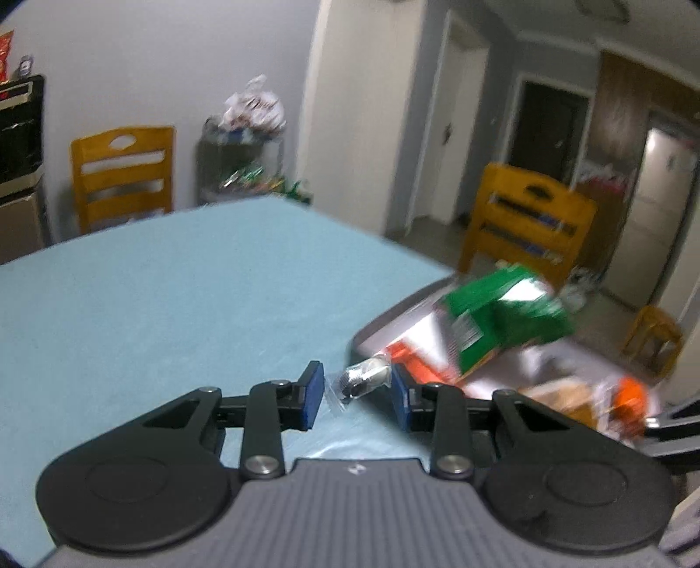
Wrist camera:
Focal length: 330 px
From where this photo was taken, how far away is pixel (481, 148) in meters?

3.20

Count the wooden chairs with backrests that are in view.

There are two wooden chairs with backrests.

Nearer to camera: pixel (479, 267), or pixel (162, 209)?

pixel (162, 209)

Estimate the distance from the camera to the blue table at (175, 314). Measure in meters.

0.29

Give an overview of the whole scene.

The view looks across a light blue tabletop in a home, with a black two-fingered gripper in the foreground holding a small shiny packet. To the right is a container with green, orange and other colorful items. Wooden chairs, a small rack with bags on it, and doorways are visible in the background.

Given pixel (257, 295) and pixel (460, 231), return the one closer to the camera.

pixel (257, 295)

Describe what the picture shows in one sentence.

A black gripper holds a small, shiny clear-and-silver packet over a light blue tabletop, beside a container of colorful packaged items.

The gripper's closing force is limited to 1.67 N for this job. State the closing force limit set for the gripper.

The closing force limit is 1.67 N.

